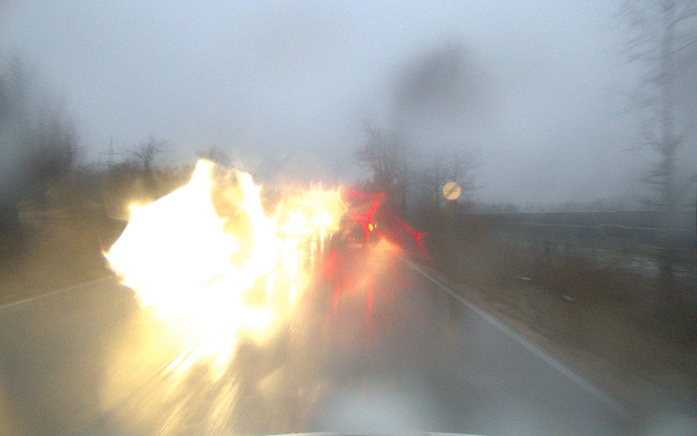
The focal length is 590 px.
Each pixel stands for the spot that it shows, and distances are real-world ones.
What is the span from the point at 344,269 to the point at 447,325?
3.79 metres

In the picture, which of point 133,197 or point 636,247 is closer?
point 636,247

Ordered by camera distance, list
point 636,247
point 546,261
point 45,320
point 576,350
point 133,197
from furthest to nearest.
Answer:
1. point 133,197
2. point 546,261
3. point 636,247
4. point 45,320
5. point 576,350

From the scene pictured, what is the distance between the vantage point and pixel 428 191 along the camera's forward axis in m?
19.2

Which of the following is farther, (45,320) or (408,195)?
(408,195)

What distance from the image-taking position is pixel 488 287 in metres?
12.5

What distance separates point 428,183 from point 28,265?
1214cm

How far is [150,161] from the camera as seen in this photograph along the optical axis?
106 ft

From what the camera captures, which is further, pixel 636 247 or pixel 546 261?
pixel 546 261

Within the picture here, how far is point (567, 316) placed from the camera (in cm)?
949

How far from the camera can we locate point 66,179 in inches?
864

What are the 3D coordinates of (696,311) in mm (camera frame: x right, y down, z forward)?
(6159, 1657, 10562)

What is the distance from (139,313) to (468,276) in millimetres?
8321

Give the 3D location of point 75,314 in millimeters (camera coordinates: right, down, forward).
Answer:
(-4188, 1427, 8799)

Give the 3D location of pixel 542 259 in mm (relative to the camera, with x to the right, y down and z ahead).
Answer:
(6041, 1378, 18833)

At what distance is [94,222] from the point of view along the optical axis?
23.5 m

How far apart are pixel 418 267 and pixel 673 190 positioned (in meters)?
7.47

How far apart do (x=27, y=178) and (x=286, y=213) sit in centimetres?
2321

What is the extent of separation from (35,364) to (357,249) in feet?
44.8

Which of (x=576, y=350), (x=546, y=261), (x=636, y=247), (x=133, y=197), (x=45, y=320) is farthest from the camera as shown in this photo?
(x=133, y=197)

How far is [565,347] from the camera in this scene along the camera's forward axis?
23.8 feet

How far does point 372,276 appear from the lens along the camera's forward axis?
1906cm

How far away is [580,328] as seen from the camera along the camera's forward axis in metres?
8.40
